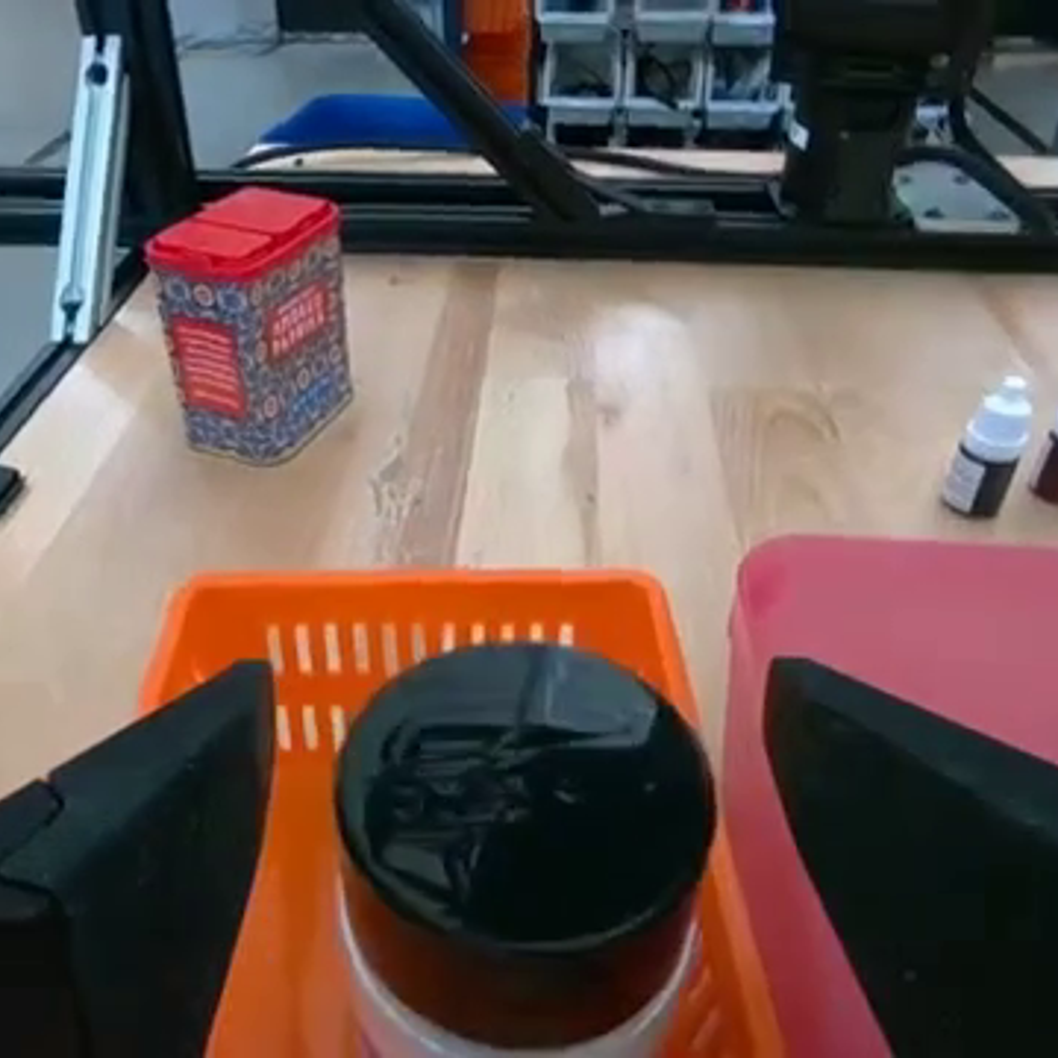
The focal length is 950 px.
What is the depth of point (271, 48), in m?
3.731
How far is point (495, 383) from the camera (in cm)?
40.2
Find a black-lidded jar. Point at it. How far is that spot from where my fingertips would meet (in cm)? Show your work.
Where the fingertips would meet: pixel (520, 695), depth ≈ 10.9 cm
Black-lidded jar: pixel (527, 815), depth ≈ 9.8 cm
Ahead = object depth - fingertip depth = 9.8 - 10.9 = -1.1 cm
Right of the fingertips ≈ 0.0 cm
Down from the fingertips ≈ 1.1 cm
Distance = √(ahead² + right² + down²) = √((-1.1)² + 0.0² + 1.1²) = 1.6 cm
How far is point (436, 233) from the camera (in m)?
0.498
